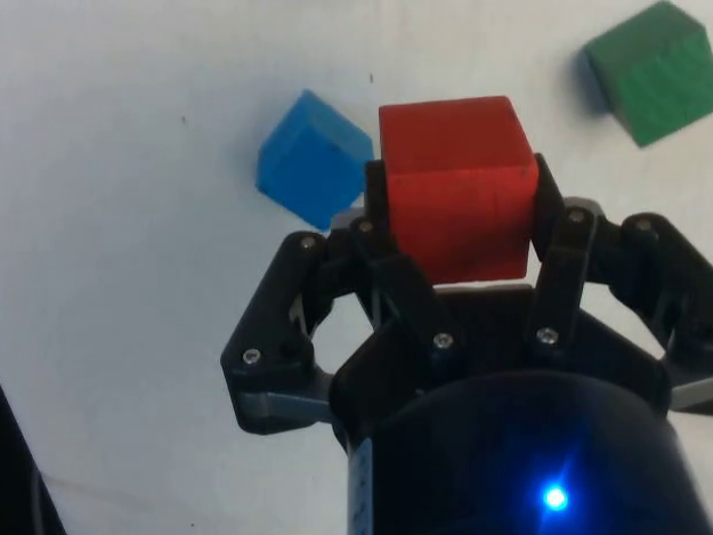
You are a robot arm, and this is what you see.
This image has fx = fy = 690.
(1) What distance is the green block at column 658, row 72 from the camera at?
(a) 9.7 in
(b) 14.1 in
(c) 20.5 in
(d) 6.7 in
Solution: (b) 14.1 in
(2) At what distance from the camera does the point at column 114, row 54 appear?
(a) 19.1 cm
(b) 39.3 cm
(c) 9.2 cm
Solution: (b) 39.3 cm
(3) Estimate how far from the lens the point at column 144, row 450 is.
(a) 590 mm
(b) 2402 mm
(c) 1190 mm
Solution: (a) 590 mm
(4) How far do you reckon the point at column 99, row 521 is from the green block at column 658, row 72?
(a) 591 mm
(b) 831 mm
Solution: (a) 591 mm
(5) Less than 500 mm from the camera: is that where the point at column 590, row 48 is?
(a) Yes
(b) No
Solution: (a) Yes
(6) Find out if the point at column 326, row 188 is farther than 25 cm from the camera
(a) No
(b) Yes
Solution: (b) Yes
